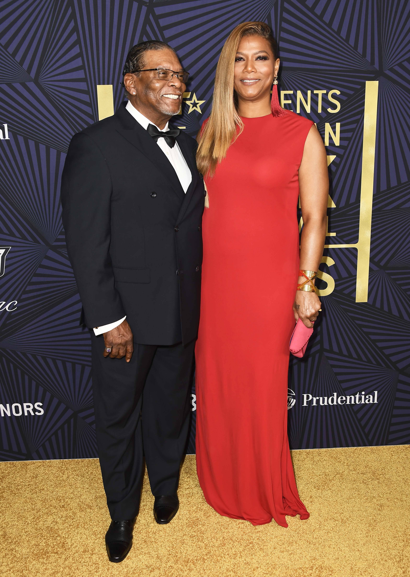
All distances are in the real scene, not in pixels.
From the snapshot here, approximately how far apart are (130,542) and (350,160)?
6.65ft

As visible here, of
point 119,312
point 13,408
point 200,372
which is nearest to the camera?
point 119,312

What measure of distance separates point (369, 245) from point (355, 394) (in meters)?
0.83

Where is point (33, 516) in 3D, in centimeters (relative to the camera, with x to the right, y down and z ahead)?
(-79, 105, 222)

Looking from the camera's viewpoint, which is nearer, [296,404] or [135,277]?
[135,277]

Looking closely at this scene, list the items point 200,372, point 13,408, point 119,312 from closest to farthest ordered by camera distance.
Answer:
1. point 119,312
2. point 200,372
3. point 13,408

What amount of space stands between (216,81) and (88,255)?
0.89 metres

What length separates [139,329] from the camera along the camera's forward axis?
73.8 inches

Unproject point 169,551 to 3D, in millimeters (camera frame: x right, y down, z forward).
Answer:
(-148, 1091, 2010)

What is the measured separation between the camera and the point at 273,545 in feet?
6.67

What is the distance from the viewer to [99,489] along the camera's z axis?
2408 mm

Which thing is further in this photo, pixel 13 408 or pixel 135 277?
pixel 13 408

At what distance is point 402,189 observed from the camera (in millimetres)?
2441

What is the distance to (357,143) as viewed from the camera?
2391mm

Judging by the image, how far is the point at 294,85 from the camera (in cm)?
232

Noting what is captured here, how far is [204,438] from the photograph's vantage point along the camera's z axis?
7.41 ft

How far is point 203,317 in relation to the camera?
2102mm

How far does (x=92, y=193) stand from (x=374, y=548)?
181 centimetres

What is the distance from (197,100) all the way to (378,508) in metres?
2.09

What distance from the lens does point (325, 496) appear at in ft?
7.64

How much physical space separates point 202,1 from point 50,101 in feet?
2.74

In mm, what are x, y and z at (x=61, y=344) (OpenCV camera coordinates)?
(-747, 293, 2521)
